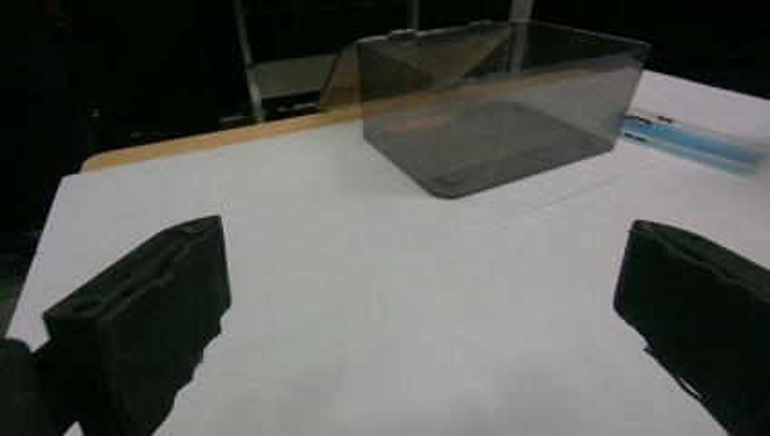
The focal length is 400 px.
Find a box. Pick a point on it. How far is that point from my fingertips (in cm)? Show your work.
Where the fingertips would meet: at (418, 244), depth ≈ 11.4 cm
Box: at (496, 99), depth ≈ 29.3 cm
Ahead = object depth - fingertip depth = 29.3 - 11.4 = 17.9 cm
Right of the fingertips ≈ 7.3 cm
Down from the fingertips ≈ -9.7 cm
Distance = sqrt(ahead^2 + right^2 + down^2) = sqrt(17.9^2 + 7.3^2 + (-9.7)^2) = 21.6 cm
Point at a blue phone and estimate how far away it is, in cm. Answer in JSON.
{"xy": [723, 151], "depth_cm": 39.7}
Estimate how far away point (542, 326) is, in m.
0.221
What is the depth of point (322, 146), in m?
0.419
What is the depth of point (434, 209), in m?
0.318
